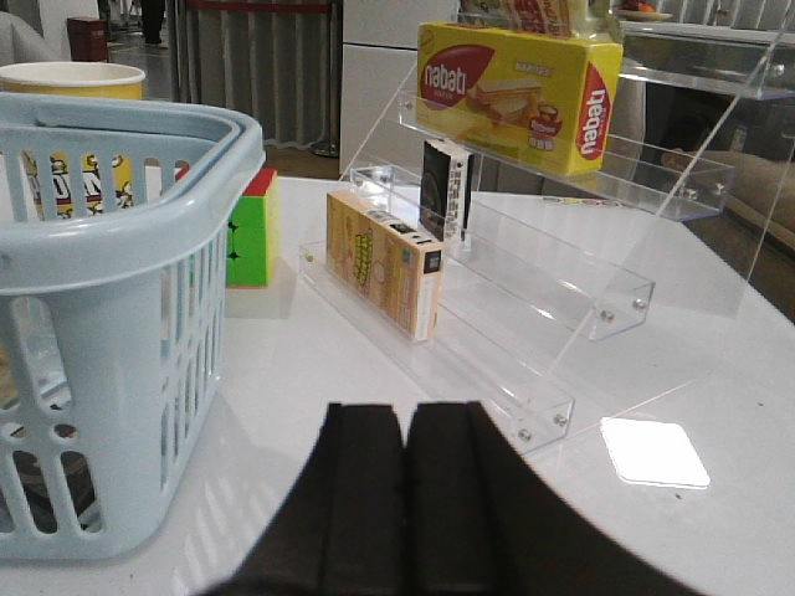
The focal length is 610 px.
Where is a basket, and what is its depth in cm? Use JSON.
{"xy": [112, 297], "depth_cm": 21.5}
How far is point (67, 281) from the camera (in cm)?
19.5
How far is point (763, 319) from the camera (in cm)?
58.1
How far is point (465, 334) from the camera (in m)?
0.520
